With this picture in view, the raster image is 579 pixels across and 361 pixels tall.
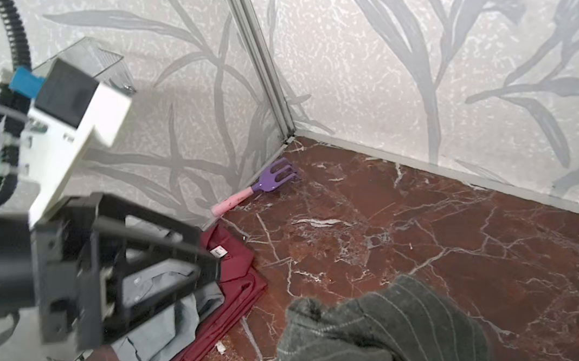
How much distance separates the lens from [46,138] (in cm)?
20.3

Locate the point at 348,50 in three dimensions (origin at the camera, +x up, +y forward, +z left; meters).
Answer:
(0.222, 0.710, -0.109)

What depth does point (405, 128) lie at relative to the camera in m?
0.736

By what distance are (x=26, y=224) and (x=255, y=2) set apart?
0.687 metres

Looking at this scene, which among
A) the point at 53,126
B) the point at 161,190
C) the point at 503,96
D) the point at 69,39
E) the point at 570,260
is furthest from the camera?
the point at 161,190

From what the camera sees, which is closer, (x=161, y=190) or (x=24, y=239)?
(x=24, y=239)

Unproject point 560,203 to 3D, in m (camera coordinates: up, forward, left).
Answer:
(-0.037, 0.580, -0.419)

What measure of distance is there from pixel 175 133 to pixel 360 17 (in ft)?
1.375

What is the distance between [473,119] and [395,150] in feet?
0.583

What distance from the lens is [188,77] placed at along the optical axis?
30.47 inches

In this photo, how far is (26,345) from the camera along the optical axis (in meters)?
0.663

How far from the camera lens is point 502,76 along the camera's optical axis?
555mm

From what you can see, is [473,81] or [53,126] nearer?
[53,126]

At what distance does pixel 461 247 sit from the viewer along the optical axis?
1.883 ft

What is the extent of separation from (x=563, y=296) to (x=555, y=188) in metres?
0.187

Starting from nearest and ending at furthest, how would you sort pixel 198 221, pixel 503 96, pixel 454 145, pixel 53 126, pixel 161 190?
pixel 53 126
pixel 503 96
pixel 454 145
pixel 161 190
pixel 198 221

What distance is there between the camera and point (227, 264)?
2.209 ft

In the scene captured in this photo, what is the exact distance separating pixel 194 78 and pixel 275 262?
40.1 cm

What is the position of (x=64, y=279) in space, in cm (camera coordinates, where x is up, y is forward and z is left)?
(-5.2, 19.4, 12.4)

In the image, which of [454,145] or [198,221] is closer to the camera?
[454,145]

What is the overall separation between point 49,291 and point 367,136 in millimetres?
710

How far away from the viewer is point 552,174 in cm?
58.8

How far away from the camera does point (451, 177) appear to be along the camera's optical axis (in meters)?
0.680
